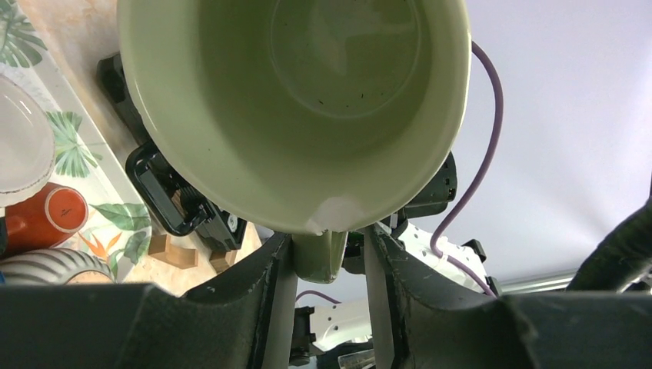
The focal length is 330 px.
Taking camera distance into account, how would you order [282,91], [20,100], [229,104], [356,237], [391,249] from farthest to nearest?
[356,237] > [20,100] > [282,91] > [229,104] > [391,249]

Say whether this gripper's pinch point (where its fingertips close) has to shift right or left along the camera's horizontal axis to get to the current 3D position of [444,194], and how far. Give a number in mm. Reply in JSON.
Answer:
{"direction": "right", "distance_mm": 100}

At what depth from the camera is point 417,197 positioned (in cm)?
29.7

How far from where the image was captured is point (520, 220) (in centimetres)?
84.1

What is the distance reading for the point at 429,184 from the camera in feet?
0.955

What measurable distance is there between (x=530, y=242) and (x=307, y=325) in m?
0.647

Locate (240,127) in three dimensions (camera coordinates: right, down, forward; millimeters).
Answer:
(-35, -22, 128)

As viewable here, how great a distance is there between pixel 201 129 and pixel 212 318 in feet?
0.263

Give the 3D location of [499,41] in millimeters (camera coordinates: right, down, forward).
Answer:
(340, -290, 666)

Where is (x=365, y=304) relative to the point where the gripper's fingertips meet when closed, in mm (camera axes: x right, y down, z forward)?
(57, 181, 403)

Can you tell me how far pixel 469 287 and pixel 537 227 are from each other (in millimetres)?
551

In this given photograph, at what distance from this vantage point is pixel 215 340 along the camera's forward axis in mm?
50

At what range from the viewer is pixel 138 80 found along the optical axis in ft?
0.295

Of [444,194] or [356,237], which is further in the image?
[356,237]

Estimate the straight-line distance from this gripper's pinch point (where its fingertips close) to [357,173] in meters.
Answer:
0.036

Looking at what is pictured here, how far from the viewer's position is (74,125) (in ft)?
1.154

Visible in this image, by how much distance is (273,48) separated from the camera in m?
0.145

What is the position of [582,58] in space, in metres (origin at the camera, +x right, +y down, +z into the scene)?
(0.515, -0.258, 0.674)

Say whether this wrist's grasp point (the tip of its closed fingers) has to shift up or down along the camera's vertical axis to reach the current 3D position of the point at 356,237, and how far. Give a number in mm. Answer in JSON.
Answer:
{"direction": "down", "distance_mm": 31}

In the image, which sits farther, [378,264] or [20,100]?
[20,100]

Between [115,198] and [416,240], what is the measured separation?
1.170 feet

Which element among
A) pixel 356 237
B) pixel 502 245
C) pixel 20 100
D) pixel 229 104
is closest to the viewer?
pixel 229 104

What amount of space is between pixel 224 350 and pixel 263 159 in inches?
3.22

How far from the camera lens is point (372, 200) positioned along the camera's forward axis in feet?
0.347

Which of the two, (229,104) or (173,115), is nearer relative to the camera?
(173,115)

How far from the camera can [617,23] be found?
64.3 cm

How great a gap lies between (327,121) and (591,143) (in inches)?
33.31
